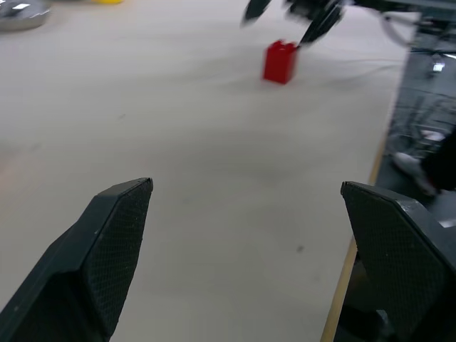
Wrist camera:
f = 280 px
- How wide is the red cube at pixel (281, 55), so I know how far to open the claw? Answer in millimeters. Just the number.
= 36
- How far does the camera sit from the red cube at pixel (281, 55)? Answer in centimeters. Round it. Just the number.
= 32
